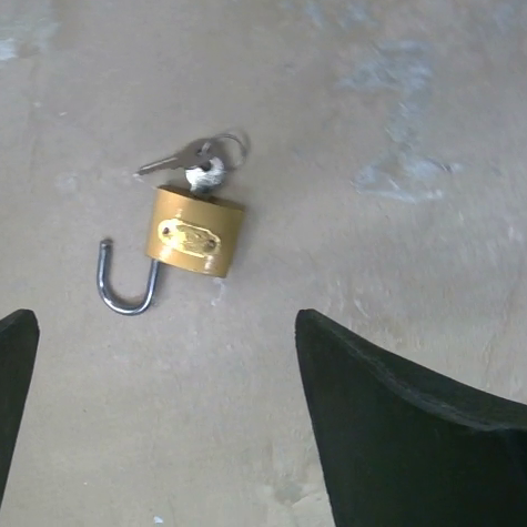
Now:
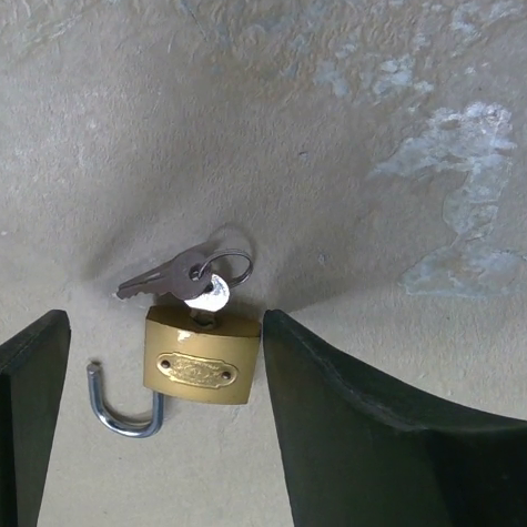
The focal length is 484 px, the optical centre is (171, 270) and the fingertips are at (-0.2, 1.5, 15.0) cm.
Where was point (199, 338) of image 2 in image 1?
[196, 205]
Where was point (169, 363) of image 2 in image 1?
[168, 230]
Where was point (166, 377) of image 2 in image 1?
[165, 245]
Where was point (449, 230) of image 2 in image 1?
[389, 138]
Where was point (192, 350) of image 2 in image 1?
[188, 217]
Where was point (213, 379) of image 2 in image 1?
[202, 248]
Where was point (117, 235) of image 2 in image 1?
[147, 122]
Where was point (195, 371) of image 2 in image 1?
[188, 237]
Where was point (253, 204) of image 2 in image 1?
[250, 104]
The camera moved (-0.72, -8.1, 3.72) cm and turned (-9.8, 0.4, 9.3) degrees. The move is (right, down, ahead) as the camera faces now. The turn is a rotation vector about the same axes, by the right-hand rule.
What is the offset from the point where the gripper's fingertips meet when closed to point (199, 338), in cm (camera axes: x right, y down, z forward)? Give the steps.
Same point in image 1: (196, 205)
Lens distortion: small
Without the rotation = (196, 205) rotated by (9.8, -0.4, -9.3) degrees = (175, 115)
Shift in y = 115 - 338 = -223 px
Pixels from centre = 115 - 270 = -155 px
Depth = (focal length × move down - pixels from centre × move ahead) / shift = (484 × (-8.1) - (-155) × 3.72) / (-223) = (-3920.4 - (-576.6)) / (-223) = -3343.8 / (-223) = 15.0 cm
Right of the camera = (x - centre x) × depth / focal length = (199 - 171) × 15.0 / 484 = 0.9 cm
Down from the camera = (y - centre y) × depth / focal length = (338 - 270) × 15.0 / 484 = 2.1 cm
Offset = (right, down, depth) - fingertips = (0.9, 2.1, 15.0) - (-0.2, 1.5, 15.0) = (1.1, 0.6, 0.0) cm
Would closing now pinch that exact spot? yes
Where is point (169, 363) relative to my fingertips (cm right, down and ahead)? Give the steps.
Same point in image 1: (168, 230)
Lens distortion: small
Without the rotation = (168, 230) rotated by (9.8, -0.4, -9.3) degrees = (151, 146)
Shift in y = 146 - 363 = -217 px
Pixels from centre = 146 - 270 = -124 px
Depth = (focal length × move down - pixels from centre × move ahead) / shift = (484 × (-8.1) - (-124) × 3.72) / (-217) = (-3920.4 - (-461.28)) / (-217) = -3459.12 / (-217) = 15.9 cm
Right of the camera = (x - centre x) × depth / focal length = (169 - 171) × 15.9 / 484 = -0.1 cm
Down from the camera = (y - centre y) × depth / focal length = (363 - 270) × 15.9 / 484 = 3.1 cm
Offset = (right, down, depth) - fingertips = (-0.1, 3.1, 15.9) - (-0.2, 1.5, 15.0) = (0.1, 1.6, 0.9) cm
Would closing now pinch that exact spot? maybe
